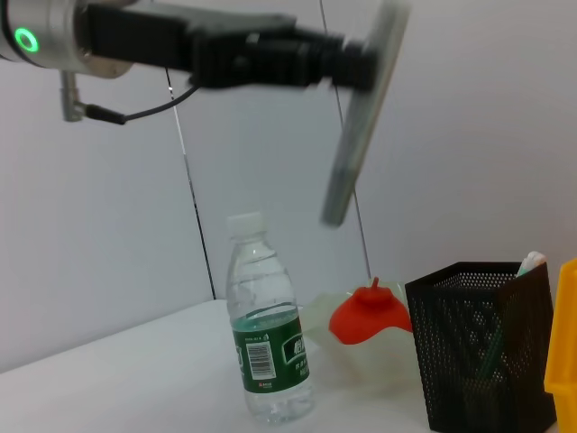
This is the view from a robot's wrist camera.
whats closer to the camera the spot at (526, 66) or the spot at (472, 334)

the spot at (472, 334)

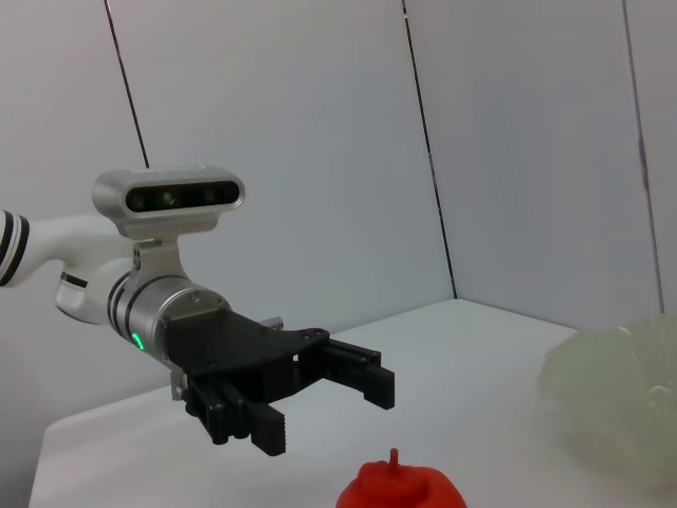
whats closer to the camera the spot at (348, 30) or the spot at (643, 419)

the spot at (643, 419)

